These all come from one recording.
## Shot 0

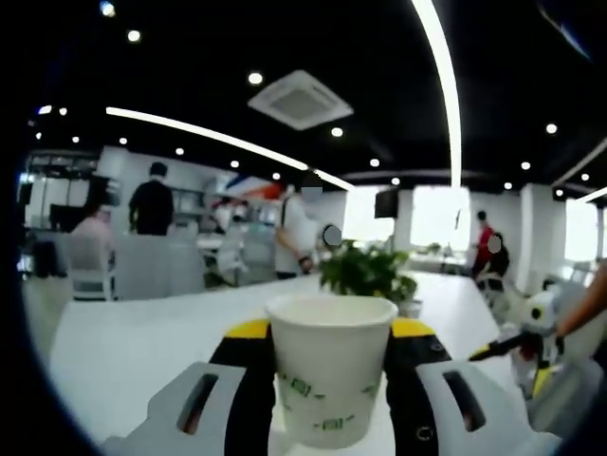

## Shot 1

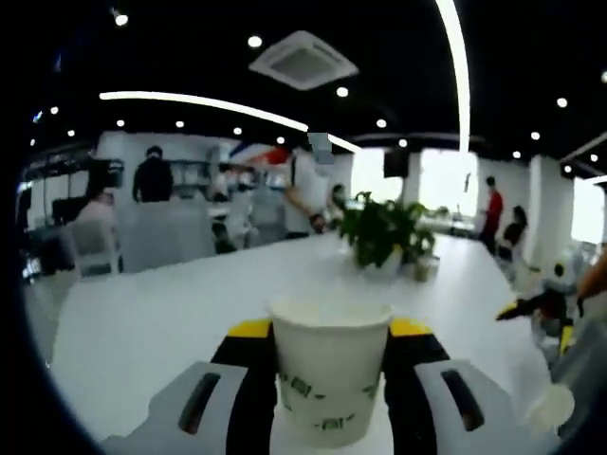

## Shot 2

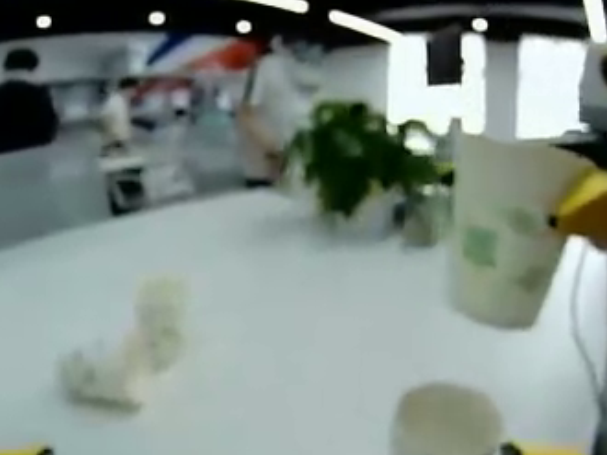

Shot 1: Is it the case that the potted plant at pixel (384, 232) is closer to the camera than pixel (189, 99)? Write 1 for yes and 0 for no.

1

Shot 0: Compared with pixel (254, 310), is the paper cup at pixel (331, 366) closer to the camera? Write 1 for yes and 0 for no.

1

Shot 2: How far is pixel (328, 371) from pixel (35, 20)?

approximately 5.30 m

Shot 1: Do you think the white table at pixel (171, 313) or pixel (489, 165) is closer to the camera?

the white table at pixel (171, 313)

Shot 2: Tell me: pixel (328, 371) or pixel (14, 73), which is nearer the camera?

pixel (328, 371)

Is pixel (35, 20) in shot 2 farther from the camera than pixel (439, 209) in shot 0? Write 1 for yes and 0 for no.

0

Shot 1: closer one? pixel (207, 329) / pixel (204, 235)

pixel (207, 329)

